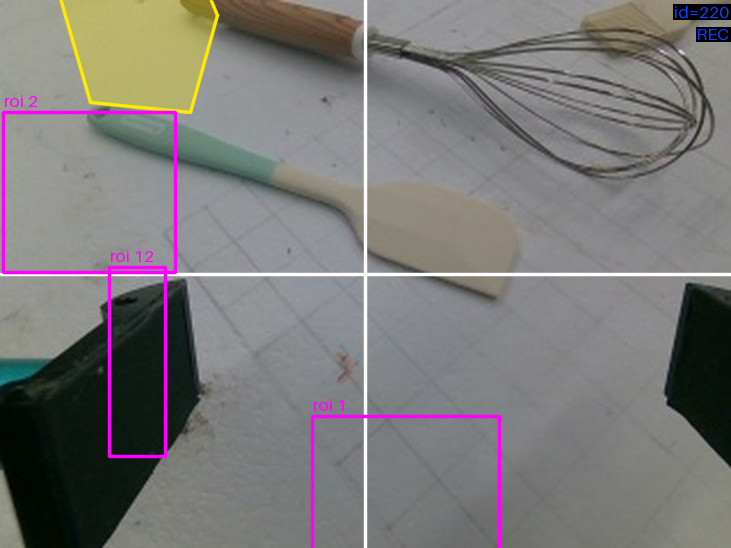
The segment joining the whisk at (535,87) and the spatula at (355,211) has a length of 0.113 m.
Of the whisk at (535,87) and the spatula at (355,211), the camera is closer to the spatula.
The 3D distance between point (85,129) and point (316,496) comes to 0.207 m.
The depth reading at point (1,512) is 0.150 m.
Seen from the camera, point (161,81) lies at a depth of 0.259 m.
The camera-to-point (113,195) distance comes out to 0.220 m.
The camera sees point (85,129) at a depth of 0.244 m.
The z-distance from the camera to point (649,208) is 0.194 m.
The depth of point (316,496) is 0.150 m.
